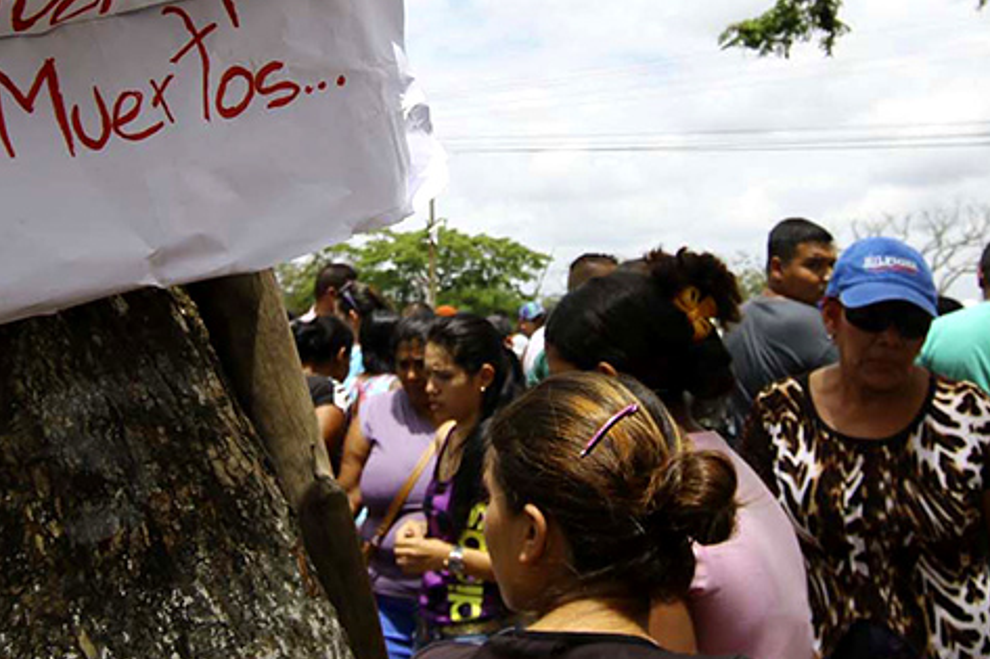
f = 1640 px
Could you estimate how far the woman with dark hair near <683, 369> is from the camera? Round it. 2.5 metres
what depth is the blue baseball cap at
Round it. 2.5 metres
